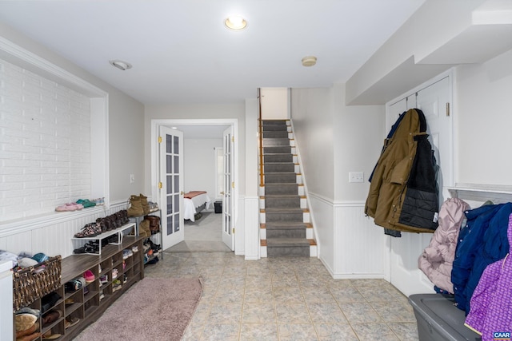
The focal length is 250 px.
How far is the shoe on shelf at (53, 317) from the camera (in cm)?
173.2
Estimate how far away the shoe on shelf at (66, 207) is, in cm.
235.4
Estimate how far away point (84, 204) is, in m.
2.57
